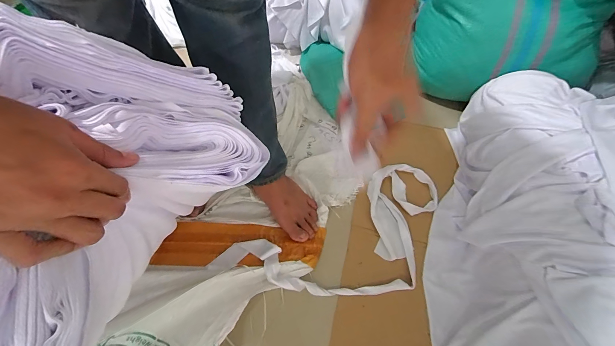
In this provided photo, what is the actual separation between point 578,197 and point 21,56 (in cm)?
75.1

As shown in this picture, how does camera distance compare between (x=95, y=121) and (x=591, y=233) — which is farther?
(x=591, y=233)

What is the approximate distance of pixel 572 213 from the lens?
1.492 ft

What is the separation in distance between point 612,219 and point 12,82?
0.750 metres

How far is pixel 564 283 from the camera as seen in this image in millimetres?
404

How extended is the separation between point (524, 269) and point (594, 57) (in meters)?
0.606

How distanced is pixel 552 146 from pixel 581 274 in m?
0.251

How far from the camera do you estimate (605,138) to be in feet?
1.618

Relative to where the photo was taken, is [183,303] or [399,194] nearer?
[183,303]

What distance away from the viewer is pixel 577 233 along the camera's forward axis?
1.431 ft

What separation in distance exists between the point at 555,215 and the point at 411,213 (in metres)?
0.268

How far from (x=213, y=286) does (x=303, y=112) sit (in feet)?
1.738

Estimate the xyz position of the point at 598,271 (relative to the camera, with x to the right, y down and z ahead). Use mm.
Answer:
(419, 141, 397)

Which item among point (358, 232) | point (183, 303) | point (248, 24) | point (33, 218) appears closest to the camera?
point (33, 218)

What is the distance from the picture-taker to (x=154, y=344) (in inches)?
19.96

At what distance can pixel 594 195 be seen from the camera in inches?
17.71

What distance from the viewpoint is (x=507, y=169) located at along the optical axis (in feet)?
1.815

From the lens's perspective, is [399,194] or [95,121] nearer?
[95,121]

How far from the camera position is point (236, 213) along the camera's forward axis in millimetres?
667

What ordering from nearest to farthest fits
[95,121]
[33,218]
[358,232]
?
[33,218] → [95,121] → [358,232]

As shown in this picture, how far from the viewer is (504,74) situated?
2.347ft

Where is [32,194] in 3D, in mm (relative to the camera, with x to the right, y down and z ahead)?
(-196, 16, 197)

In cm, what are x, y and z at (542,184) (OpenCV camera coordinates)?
(42.6, 2.1, 50.1)
